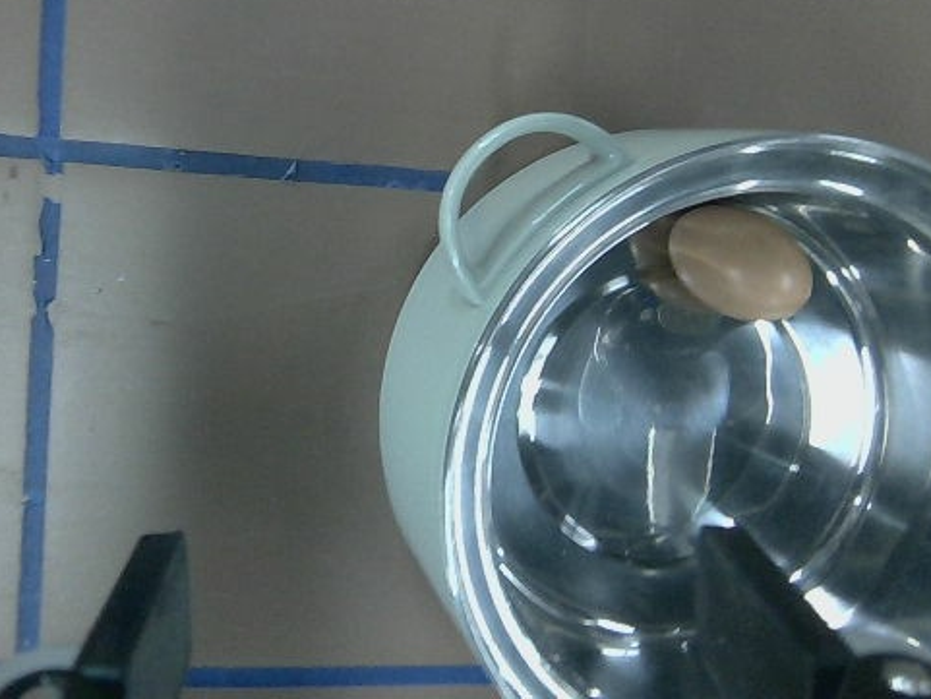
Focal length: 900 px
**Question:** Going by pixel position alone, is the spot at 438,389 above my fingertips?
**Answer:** yes

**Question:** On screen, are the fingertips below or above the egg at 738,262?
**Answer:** below

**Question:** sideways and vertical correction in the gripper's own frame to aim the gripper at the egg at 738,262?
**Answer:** 5.5 inches to the right / 1.0 inches up

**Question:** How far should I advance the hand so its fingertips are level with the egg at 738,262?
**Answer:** roughly 8.4 inches

